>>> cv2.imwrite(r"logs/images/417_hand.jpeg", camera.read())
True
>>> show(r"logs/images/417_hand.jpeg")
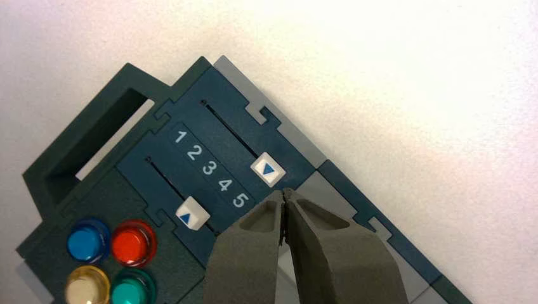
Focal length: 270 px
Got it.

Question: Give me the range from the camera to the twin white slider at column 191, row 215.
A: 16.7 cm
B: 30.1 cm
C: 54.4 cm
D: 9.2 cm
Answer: A

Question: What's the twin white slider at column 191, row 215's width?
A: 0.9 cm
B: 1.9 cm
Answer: B

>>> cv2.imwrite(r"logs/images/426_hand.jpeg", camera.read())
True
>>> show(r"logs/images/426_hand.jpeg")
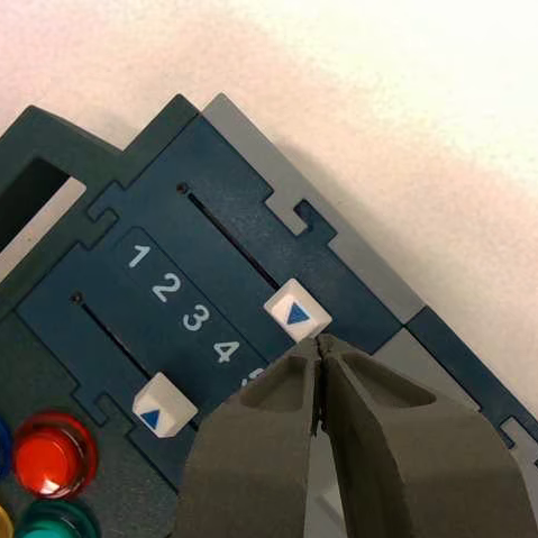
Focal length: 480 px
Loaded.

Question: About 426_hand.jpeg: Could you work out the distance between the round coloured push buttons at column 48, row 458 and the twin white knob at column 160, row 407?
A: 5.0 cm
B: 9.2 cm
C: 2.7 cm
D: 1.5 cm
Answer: A

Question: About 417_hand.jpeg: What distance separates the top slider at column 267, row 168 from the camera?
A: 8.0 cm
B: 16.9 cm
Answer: B

